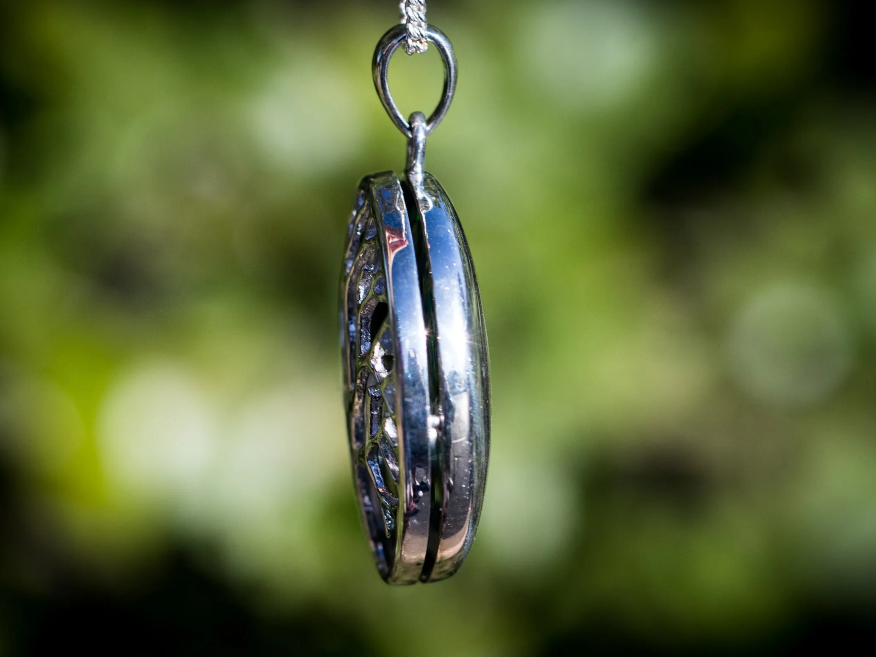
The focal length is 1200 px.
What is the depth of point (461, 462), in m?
0.077
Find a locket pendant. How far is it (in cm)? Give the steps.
Location: (413, 355)
Edges: (400, 25), (421, 580)
Apparent size = sqrt((421 - 400)^2 + (580 - 25)^2) = 555 px
Actual size ≈ 3.7 cm
Distance = focal length * actual size / apparent size = 1200 * 3.7 / 555 = 8.0 cm
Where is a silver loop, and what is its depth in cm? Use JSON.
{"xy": [384, 75], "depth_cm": 8.3}
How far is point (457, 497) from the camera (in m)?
0.078
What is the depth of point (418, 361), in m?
0.076
